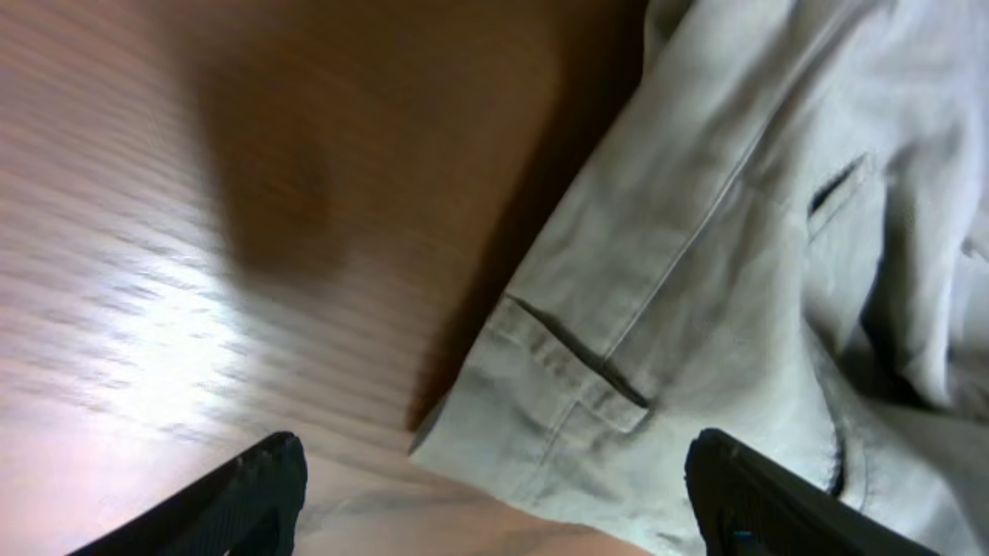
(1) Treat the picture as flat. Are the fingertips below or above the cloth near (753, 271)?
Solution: The fingertips appear below the cloth near (753, 271) in the picture.
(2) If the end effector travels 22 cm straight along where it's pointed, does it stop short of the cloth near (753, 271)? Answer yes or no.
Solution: no
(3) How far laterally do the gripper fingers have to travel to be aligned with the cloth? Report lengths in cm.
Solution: Roughly 9.6 cm to the right.
